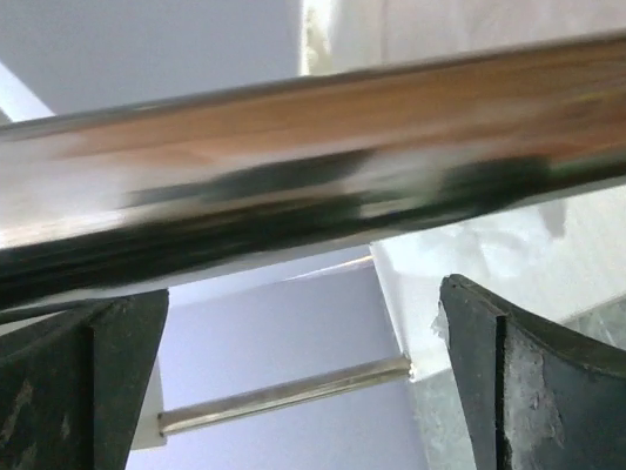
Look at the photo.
please estimate depth for the surface at [56, 207]
Options: 133 millimeters | 43 millimeters | 24 millimeters | 76 millimeters
76 millimeters
What's the camera depth reading for the surface at [323, 457]?
Options: 794 millimeters | 478 millimeters | 1320 millimeters | 2193 millimeters
794 millimeters
Of the surface at [231, 338] and the surface at [139, 201], which sits deeper in the scene?
Options: the surface at [139, 201] | the surface at [231, 338]
the surface at [231, 338]
What's the distance from my viewpoint to the surface at [524, 128]?
Options: 8 millimeters | 38 millimeters | 80 millimeters | 18 millimeters
80 millimeters
Now find how far the surface at [52, 363] is from the surface at [231, 338].
Options: 1753 millimeters | 363 millimeters | 797 millimeters
797 millimeters
